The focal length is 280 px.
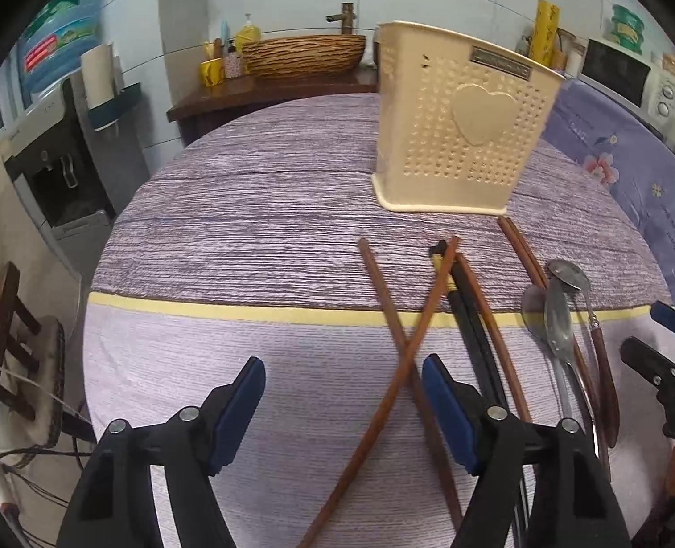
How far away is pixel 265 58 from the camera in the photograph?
546 millimetres

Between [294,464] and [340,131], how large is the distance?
0.36 m

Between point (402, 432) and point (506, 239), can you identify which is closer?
point (402, 432)

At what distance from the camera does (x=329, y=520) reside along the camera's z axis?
8.8cm

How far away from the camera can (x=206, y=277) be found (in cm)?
17.7

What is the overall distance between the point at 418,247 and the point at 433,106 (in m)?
0.10

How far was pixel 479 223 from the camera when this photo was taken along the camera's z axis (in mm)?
218

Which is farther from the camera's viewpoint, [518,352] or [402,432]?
[518,352]

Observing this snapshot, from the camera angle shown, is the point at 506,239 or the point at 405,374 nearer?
the point at 405,374

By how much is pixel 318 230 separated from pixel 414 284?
0.08 metres

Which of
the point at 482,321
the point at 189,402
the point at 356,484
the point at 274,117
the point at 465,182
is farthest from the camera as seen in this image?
the point at 274,117

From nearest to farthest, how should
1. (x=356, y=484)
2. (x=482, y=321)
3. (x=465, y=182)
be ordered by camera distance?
(x=356, y=484) < (x=482, y=321) < (x=465, y=182)

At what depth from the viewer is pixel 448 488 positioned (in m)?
0.10

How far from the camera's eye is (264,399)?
128 millimetres

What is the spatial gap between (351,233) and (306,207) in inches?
1.92

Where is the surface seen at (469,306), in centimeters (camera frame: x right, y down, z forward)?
(8.4, 2.0, 15.9)

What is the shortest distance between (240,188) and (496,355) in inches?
10.08

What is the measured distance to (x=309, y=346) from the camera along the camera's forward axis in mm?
147

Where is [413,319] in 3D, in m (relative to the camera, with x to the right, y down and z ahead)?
(0.045, 0.027, 0.159)

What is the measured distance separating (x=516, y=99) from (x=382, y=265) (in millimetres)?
164

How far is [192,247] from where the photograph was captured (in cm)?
19.6

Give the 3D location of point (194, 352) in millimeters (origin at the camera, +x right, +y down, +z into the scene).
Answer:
(-85, 46, 142)

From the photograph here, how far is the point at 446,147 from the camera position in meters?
0.18
